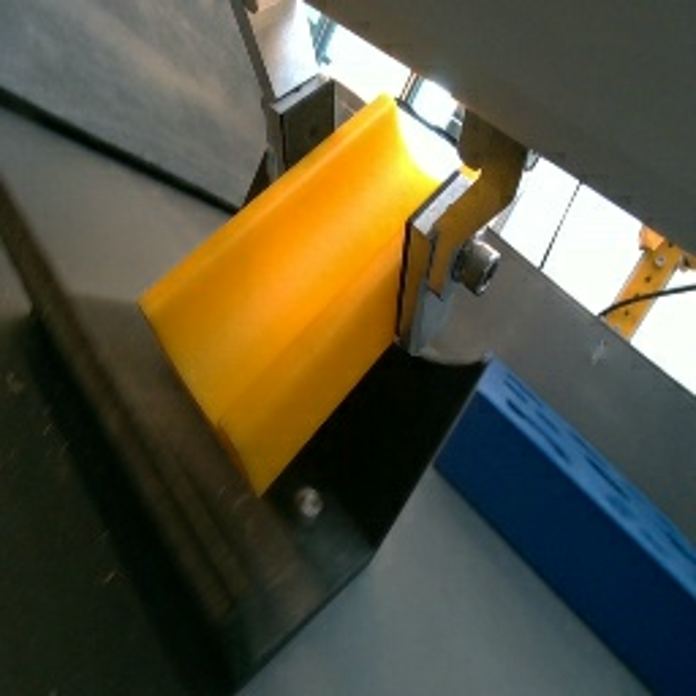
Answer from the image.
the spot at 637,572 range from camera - 10 inches.
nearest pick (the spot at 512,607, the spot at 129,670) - The spot at 129,670.
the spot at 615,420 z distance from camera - 19 inches.
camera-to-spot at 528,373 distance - 21 inches.
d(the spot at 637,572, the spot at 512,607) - 4 inches.
